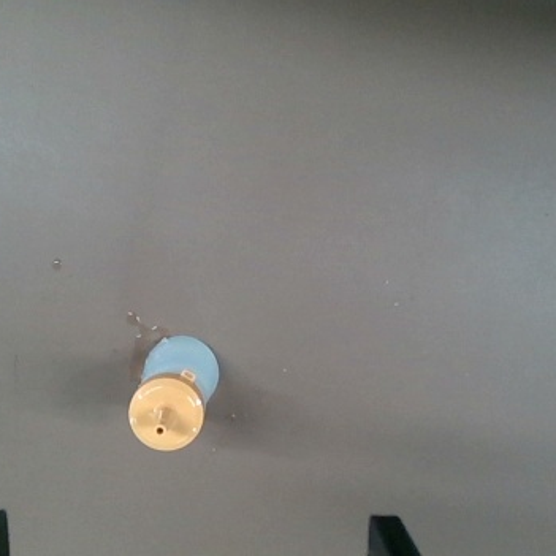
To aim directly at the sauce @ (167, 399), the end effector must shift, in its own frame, down.
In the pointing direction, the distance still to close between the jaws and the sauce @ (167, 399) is 267 mm.
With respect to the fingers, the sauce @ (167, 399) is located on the left.
